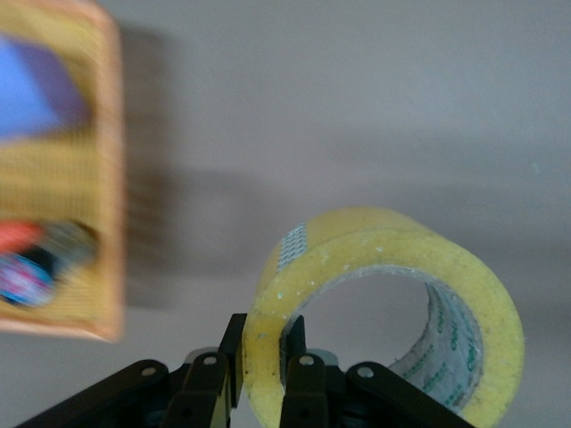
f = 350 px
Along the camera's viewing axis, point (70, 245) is 31.7 cm out.
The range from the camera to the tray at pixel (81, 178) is 33.0 cm.
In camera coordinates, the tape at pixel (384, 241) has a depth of 12.6 cm.
